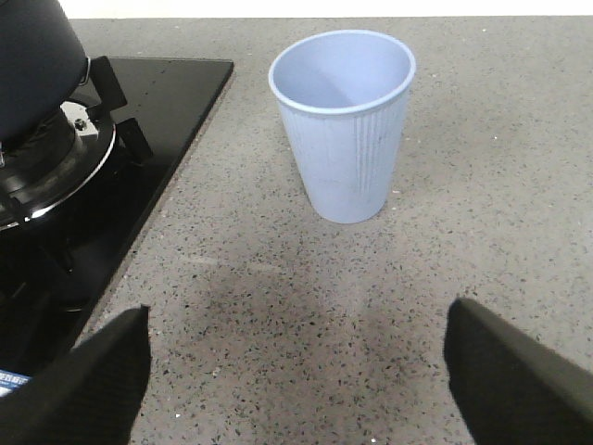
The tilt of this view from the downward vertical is 41 degrees.
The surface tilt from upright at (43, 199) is 70 degrees.
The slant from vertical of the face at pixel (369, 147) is 8 degrees.
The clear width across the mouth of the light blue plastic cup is 7.5 centimetres.
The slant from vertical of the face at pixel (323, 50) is 13 degrees.
